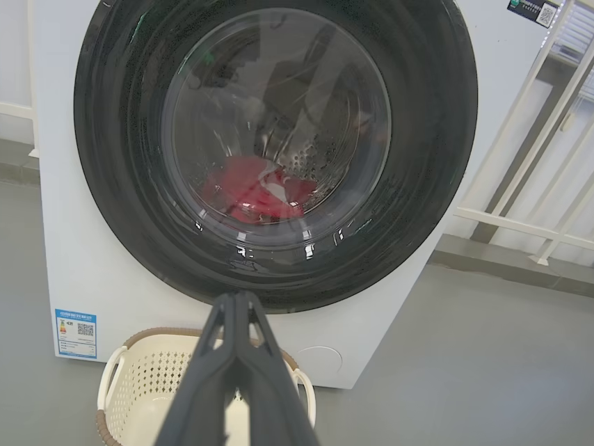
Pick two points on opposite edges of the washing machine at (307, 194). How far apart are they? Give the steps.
Actual size ~ 52.6 cm
Opposite edges: (42, 194), (459, 194)
Apparent size = 459 - 42 = 417 px
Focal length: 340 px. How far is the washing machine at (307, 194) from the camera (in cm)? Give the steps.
Depth = focal length * actual size / apparent size = 340 * 52.6 / 417 = 42.9 cm
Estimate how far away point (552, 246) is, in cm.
130.7
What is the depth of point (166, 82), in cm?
38.3
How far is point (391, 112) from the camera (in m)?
0.401
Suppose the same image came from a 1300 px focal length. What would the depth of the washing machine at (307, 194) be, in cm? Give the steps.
Depth = focal length * actual size / apparent size = 1300 * 52.6 / 417 = 164.0 cm
